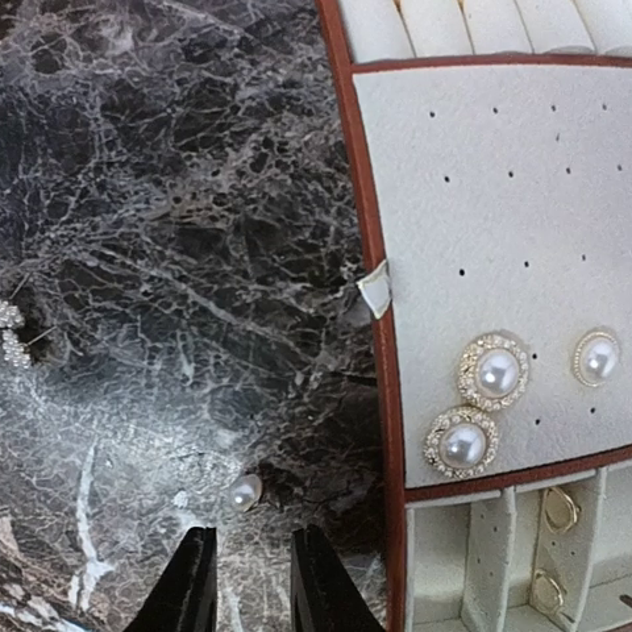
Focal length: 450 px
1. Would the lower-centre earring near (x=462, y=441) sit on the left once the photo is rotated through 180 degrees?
yes
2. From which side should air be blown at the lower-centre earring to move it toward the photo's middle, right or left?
right
